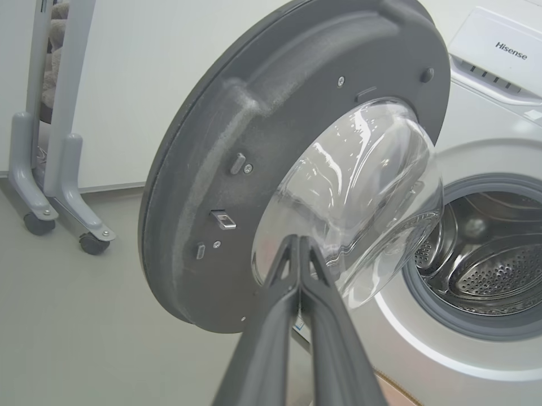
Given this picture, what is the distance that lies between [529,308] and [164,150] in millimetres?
659

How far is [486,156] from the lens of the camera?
442 mm

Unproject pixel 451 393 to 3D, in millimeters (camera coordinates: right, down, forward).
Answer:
(364, 387, 515)

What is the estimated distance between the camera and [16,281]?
0.579 meters

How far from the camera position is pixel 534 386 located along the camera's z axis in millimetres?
430

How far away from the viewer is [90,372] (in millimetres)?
499

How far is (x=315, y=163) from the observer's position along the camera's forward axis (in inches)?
9.64

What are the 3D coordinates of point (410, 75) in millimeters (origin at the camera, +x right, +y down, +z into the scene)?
(138, -127, 257)

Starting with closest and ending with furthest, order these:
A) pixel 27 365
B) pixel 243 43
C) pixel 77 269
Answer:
pixel 243 43, pixel 27 365, pixel 77 269

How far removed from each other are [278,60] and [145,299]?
0.628m

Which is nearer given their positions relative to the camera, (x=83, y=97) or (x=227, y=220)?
(x=227, y=220)

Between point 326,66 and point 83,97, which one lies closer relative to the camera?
point 326,66

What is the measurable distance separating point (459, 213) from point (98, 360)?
928 mm

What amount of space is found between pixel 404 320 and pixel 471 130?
0.408 metres

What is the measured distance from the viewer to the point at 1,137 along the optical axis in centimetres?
77.2

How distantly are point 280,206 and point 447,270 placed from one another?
0.765 metres

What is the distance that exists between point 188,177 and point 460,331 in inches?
23.33

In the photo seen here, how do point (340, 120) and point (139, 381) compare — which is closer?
point (340, 120)

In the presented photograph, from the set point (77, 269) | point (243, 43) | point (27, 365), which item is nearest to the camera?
point (243, 43)

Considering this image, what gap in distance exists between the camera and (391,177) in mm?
273

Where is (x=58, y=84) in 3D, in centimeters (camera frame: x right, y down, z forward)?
(-49.4, -27.6, 68.0)

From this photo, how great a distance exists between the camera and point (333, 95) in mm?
219

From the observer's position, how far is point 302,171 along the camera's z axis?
0.246 metres
